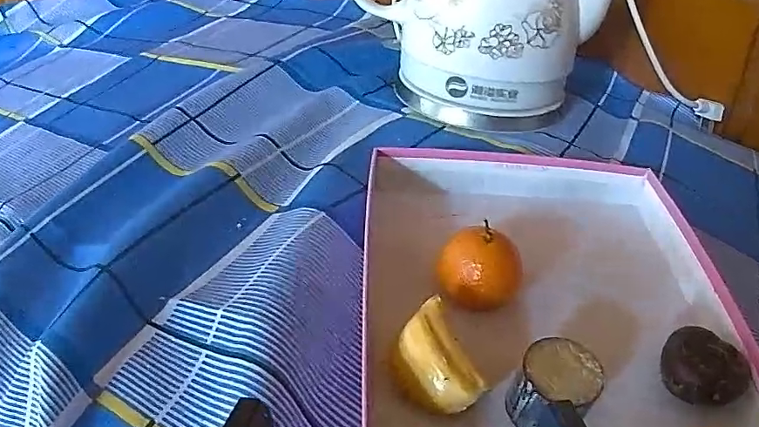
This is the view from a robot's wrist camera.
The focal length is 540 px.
Q1. If a flash went off at the camera, which object would its light reach first, the white ceramic kettle seen at (496,15) or the yellow slice seen at (429,361)?
A1. the yellow slice

Q2. If the photo is rotated 90 degrees clockwise, which ends up farther right: the tangerine seen at (477,267) or the yellow slice seen at (429,361)?
A2. the tangerine

Q3. If the left half of the photo were blacked out, could you still see the white ceramic kettle seen at (496,15)?
A3. yes

Q4. If the camera's near clipping plane were pushed steadily outward, which of the yellow slice seen at (429,361) or the white ceramic kettle seen at (496,15) would get clipped first?
A4. the yellow slice

